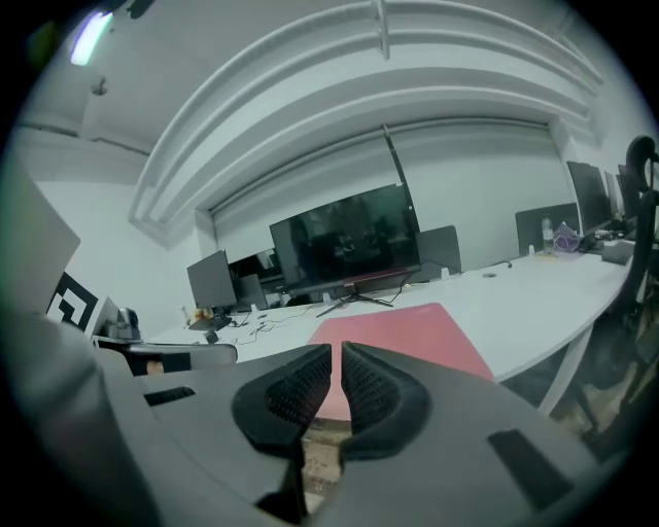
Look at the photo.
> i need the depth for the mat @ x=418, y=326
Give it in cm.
around 40.4 centimeters
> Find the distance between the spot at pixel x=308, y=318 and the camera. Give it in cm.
around 71.0 centimeters
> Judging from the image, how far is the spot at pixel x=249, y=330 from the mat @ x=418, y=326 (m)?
around 0.743 meters
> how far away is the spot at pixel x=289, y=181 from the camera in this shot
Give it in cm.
around 116.5 centimeters
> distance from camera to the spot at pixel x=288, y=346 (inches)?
around 19.7 inches
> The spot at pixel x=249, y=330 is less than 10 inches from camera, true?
no
